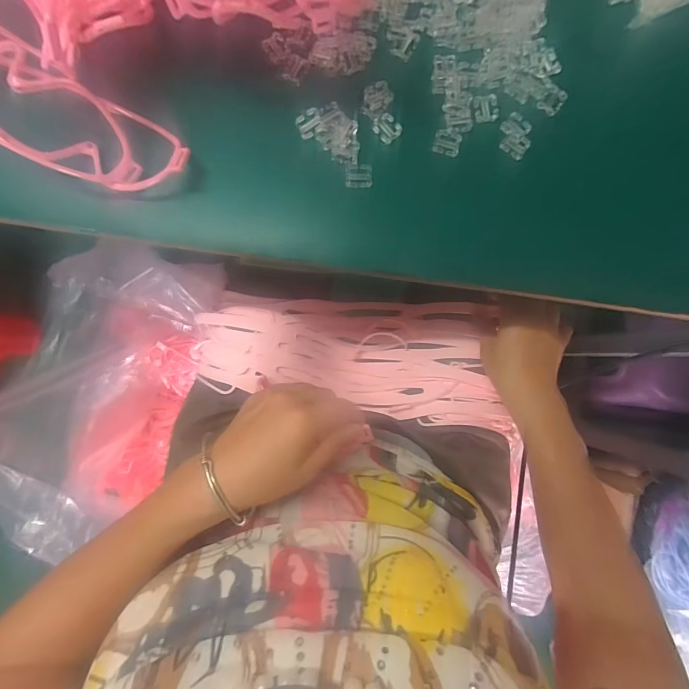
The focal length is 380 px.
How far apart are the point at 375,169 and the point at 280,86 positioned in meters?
0.096

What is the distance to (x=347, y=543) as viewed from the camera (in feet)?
0.862

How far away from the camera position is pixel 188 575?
0.775 ft

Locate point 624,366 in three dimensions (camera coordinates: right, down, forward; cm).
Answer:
(63.6, 5.1, 86.1)

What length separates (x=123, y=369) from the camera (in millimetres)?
801

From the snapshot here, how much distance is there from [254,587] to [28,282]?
3.795 feet

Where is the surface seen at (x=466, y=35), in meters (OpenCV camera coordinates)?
(0.093, -0.236, 0.289)

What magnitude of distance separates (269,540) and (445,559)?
0.399ft

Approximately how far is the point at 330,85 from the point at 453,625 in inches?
14.78

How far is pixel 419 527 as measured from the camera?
0.293m

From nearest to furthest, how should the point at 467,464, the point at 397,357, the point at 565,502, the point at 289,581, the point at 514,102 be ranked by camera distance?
the point at 289,581, the point at 514,102, the point at 565,502, the point at 467,464, the point at 397,357

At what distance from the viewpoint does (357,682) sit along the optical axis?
0.181 metres

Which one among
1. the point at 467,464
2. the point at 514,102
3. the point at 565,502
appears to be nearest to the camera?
the point at 514,102

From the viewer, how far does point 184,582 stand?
23.3cm

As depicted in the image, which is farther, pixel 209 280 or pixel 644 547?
pixel 644 547

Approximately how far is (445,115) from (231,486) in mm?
308

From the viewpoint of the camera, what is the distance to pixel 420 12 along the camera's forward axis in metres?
0.290

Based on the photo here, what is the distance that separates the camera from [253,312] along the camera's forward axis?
42.3 centimetres

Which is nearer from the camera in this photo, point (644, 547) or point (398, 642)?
point (398, 642)

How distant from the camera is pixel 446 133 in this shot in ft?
0.943

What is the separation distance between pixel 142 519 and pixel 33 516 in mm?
347

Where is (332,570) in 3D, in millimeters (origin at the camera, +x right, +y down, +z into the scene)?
(-8, 142, 239)

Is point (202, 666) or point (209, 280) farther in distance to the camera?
point (209, 280)
